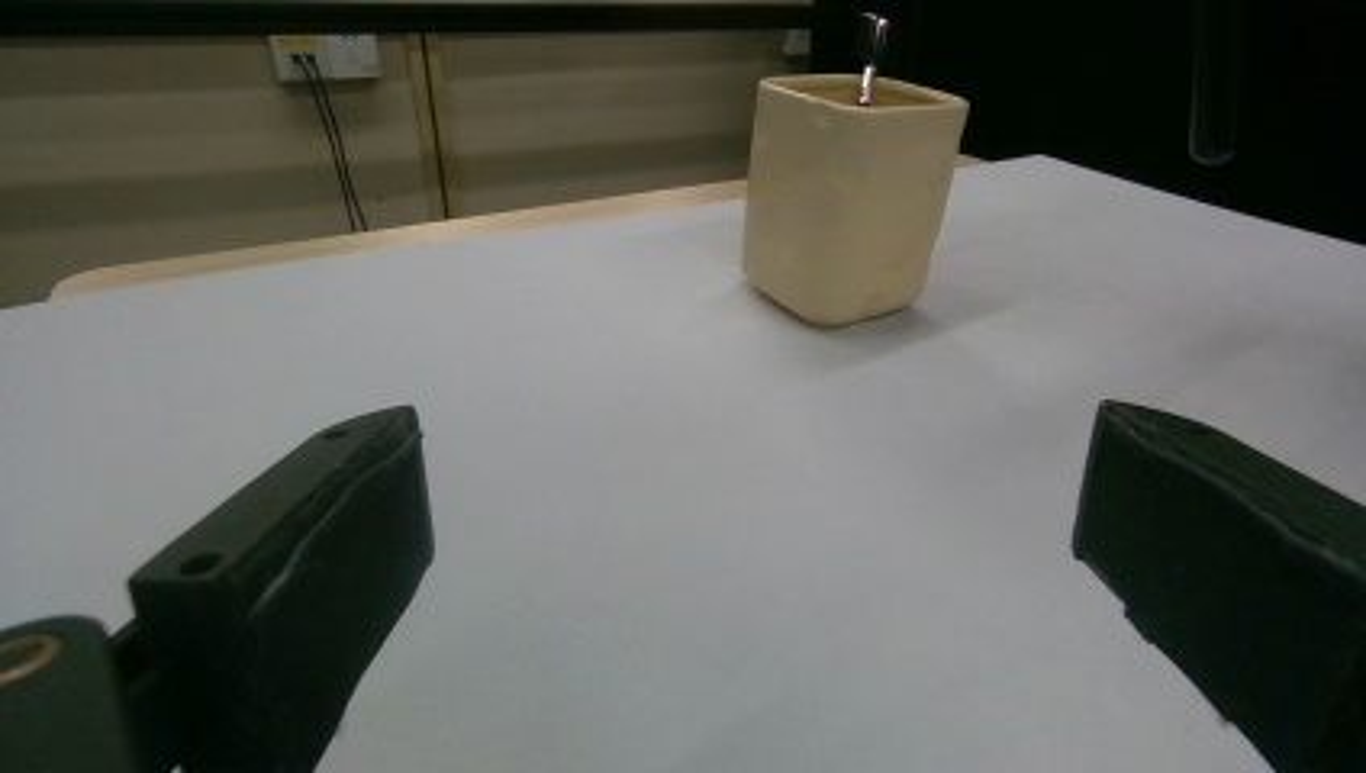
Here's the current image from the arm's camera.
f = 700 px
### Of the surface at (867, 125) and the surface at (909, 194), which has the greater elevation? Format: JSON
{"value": "surface at (867, 125)"}

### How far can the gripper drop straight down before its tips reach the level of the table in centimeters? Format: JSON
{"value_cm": 10.1}

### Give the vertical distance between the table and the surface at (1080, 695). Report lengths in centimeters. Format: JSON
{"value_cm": 0.0}

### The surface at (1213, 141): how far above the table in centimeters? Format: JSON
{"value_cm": 10.9}

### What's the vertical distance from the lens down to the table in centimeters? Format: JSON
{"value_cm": 17.0}

